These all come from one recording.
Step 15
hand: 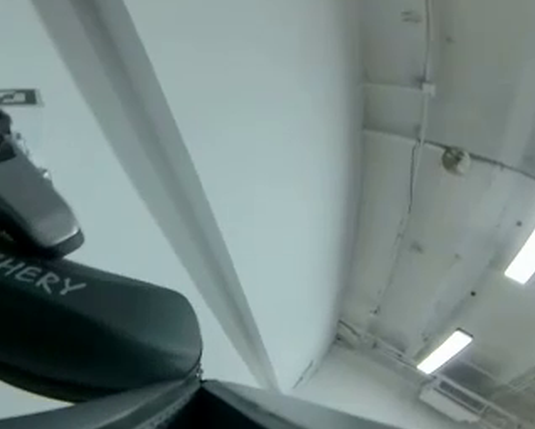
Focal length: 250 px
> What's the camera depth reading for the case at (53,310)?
0.2 ft
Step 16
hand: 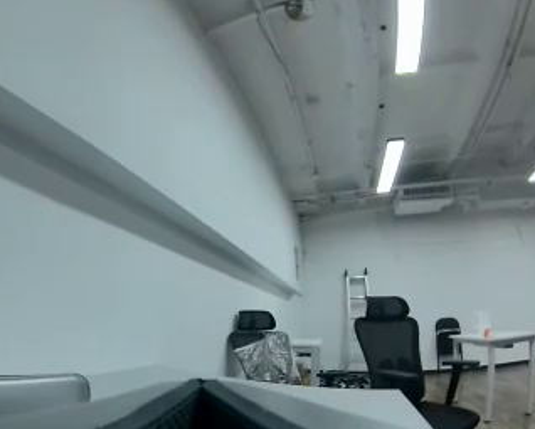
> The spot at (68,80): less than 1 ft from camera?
Nope
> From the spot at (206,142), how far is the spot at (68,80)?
3.1 ft
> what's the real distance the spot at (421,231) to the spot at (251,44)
14.2 ft
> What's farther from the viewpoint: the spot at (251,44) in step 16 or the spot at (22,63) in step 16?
The spot at (251,44) in step 16
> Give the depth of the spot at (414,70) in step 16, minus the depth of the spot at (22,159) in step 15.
6.1 ft
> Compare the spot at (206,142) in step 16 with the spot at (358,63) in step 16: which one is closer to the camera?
The spot at (206,142) in step 16
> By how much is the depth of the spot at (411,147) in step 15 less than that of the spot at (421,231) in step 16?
8.9 ft
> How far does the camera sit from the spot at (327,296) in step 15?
9.3 ft
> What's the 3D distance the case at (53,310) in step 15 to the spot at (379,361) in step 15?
17.3 ft
